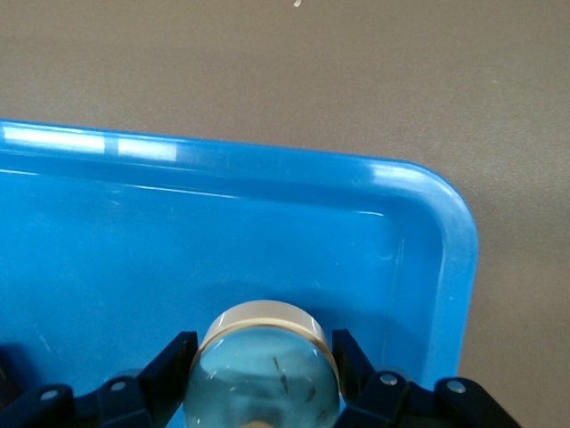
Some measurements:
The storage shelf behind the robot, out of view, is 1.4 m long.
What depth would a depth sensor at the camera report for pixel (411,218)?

5.9 inches

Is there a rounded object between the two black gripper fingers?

Yes, a rounded object with a pale rim is between the black fingers.

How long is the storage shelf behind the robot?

The storage shelf is 1.4 m long.

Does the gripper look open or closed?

Partly open, around an object

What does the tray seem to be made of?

Shiny plastic

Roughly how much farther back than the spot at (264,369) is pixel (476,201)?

1.9 inches

